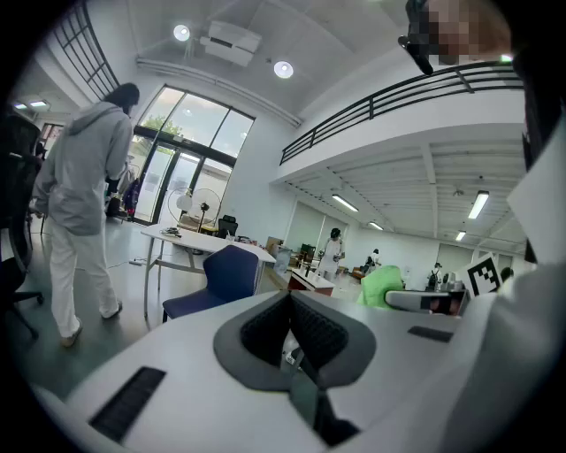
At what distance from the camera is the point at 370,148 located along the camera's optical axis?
1459mm

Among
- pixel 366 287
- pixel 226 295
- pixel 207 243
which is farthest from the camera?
pixel 207 243

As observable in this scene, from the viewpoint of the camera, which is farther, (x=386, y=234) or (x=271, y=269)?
(x=386, y=234)

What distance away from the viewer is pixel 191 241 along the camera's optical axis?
0.954 m

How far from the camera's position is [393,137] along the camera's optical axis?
1.131 metres

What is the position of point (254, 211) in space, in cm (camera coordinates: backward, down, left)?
(-406.1, -45.5, 96.8)

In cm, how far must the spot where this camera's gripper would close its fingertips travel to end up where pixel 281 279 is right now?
334.4

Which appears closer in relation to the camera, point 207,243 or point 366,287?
point 366,287

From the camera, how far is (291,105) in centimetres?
348.4

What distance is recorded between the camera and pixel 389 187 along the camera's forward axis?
250.4 cm

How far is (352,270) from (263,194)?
5.539m

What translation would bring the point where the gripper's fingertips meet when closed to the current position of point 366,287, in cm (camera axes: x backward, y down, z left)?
(-10.6, 6.5, -14.5)

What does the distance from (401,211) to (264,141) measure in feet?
16.248

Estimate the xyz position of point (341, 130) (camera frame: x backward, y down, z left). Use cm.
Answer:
(-210.6, -180.8, -106.8)

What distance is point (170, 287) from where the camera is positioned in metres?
1.369

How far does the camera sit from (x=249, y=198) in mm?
3960

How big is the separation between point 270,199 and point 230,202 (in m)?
1.259

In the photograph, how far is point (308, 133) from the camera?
3.109 metres

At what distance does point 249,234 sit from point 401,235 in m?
6.184

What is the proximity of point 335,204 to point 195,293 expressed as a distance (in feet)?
17.333

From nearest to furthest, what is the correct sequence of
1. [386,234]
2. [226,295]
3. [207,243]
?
[226,295] → [207,243] → [386,234]

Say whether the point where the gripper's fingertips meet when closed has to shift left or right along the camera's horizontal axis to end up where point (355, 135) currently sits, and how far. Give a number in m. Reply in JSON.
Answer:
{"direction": "right", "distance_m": 1.041}

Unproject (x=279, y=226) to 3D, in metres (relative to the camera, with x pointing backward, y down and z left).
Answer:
(-4.553, 0.045, 0.189)

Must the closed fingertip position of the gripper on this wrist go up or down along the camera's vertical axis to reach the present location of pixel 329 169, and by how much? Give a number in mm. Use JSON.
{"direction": "up", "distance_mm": 1285}

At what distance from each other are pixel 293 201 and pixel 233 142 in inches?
111.96

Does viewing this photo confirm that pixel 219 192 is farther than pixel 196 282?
Yes

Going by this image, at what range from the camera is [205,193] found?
11.543 ft
